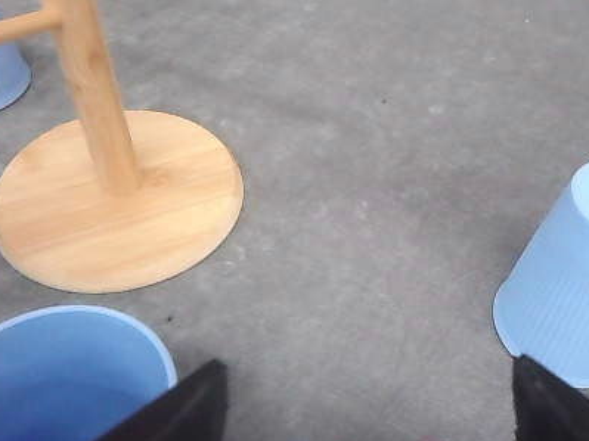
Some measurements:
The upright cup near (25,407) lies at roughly 11.3 in from the camera.
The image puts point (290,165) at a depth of 18.4 in.
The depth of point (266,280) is 15.9 in.
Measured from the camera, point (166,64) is 21.3 in away.
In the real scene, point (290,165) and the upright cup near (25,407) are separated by 9.4 in, point to point.
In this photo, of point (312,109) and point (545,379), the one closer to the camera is point (545,379).
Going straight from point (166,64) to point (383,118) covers 7.0 in.
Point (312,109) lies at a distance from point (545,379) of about 16.3 in.
